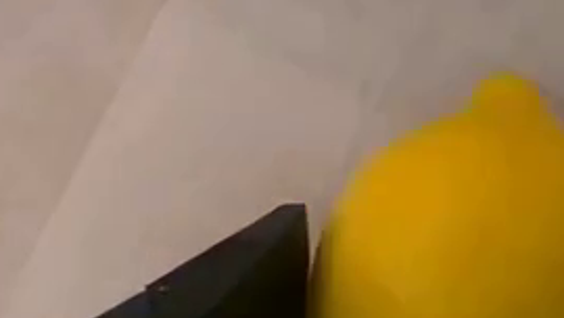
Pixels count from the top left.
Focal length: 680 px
* **pixel (132,164) depth estimate:** 5.3 in
* **the yellow lemon at (481,266) depth estimate:** 3.2 in
* **pixel (237,195) depth estimate:** 5.1 in
* **pixel (80,147) depth estimate:** 5.4 in
* **pixel (395,11) depth estimate:** 4.7 in
